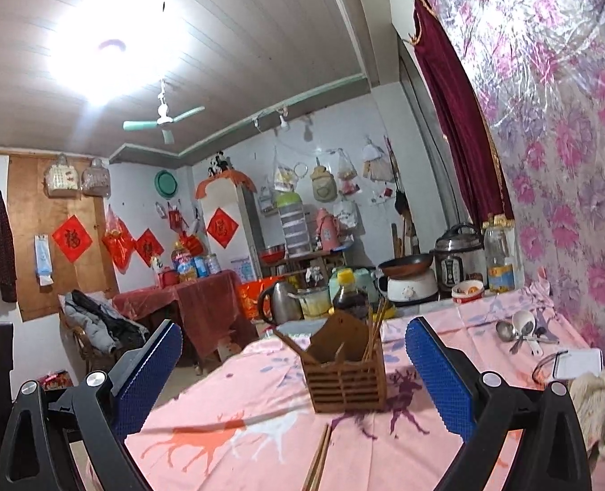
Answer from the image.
In camera coordinates, the spot at <238, 261> has a depth of two hundred eighty-five centimetres.
Of the spot at <126, 155> and the spot at <478, 82>, the more distant from the viewpoint is the spot at <126, 155>.
As far as I can tell, the spot at <335, 208> is two hundred seventy-three centimetres from the camera.
The actual distance between the spot at <503, 81> and the spot at <238, 261> is close to two hundred seventy-three centimetres.
From the lens, the spot at <451, 65> is about seventy centimetres away.
Relative to the camera, the spot at <503, 81> sits at a depth of forty-six centimetres.
